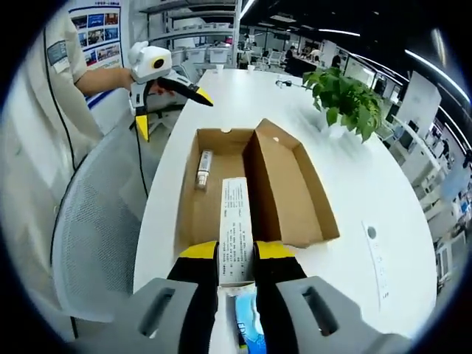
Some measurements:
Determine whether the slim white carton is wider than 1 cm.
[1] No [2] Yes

2

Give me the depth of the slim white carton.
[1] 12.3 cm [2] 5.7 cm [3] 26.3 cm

1

